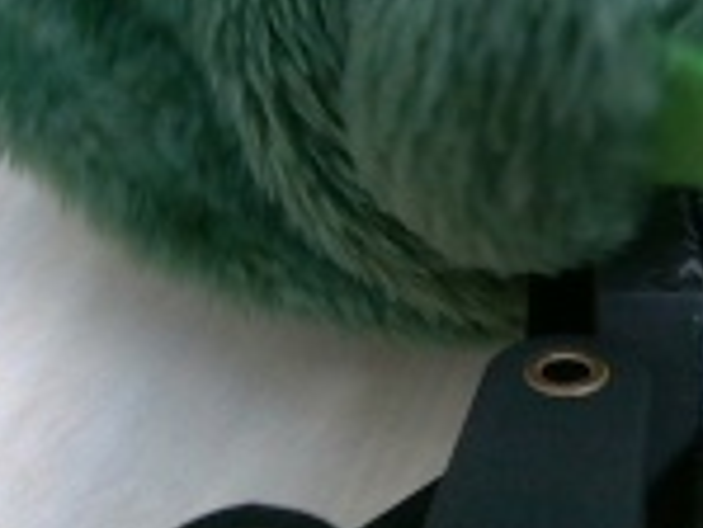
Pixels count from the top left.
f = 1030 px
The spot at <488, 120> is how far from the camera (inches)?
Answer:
It's 2.7 inches away.
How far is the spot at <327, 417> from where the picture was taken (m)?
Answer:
About 0.119 meters.
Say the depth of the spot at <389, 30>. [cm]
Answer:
Somewhere near 6.8 centimeters.
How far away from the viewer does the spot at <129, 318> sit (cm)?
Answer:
I'd estimate 12.4 centimeters.
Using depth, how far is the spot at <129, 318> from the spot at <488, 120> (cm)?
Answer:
Around 6.7 centimeters.
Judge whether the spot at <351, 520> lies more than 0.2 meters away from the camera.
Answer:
no
